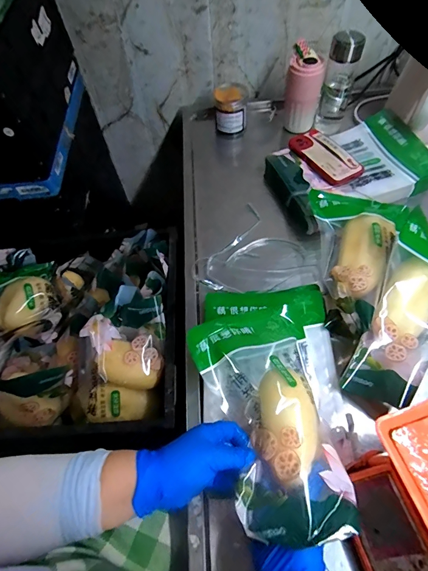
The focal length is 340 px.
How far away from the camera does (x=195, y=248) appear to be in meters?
0.673

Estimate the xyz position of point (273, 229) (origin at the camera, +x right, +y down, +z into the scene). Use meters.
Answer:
(0.122, -0.113, 0.687)

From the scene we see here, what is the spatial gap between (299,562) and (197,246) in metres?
0.504

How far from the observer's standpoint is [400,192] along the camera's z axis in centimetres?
70.2

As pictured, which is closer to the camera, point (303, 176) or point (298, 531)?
point (298, 531)

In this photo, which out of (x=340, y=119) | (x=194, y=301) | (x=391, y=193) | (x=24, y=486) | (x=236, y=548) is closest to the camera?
(x=24, y=486)

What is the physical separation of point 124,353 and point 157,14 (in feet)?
2.516

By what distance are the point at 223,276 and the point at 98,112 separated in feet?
2.241

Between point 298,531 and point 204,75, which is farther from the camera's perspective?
point 204,75

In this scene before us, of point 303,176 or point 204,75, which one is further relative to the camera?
point 204,75

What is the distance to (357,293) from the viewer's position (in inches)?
20.09

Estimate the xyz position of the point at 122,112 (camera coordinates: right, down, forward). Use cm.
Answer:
(-26.8, -50.4, 98.9)

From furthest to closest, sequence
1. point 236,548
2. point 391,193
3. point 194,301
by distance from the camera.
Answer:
point 391,193 → point 194,301 → point 236,548

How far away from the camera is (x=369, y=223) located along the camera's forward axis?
59.8 centimetres

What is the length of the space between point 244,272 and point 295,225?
6.32 inches

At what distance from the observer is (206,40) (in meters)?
0.835

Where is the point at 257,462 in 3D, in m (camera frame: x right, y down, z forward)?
(0.050, 0.205, 0.391)

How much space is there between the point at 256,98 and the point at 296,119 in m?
0.206

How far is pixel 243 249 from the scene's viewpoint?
26.14 inches

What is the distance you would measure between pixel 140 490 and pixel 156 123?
957 mm

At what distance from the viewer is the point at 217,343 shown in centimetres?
47.7

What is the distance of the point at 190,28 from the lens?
2.649 feet

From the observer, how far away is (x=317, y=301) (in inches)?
23.03
